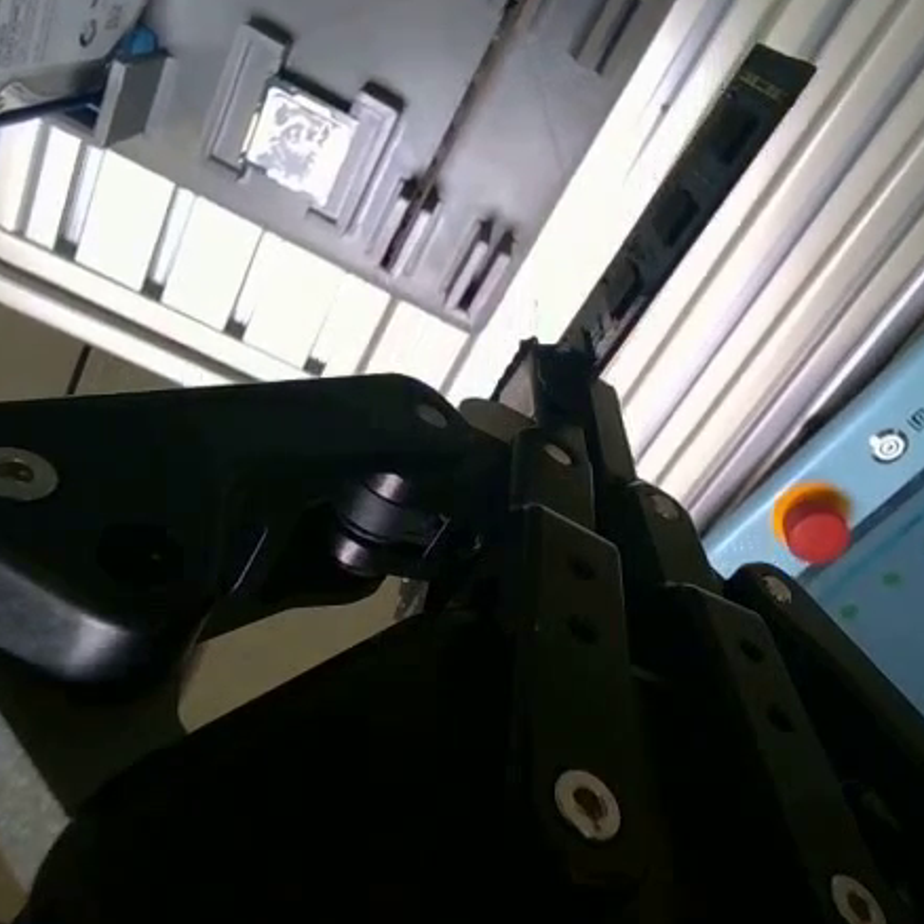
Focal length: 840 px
Query: Teleop here, how wide is the square silver CPU chip at (300, 138) so I can set the jaws? (in mm) Answer in JSON.
Result: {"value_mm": 36}
Query: Find the depth of the square silver CPU chip at (300, 138). (in mm) Answer in JSON.
Result: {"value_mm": 326}
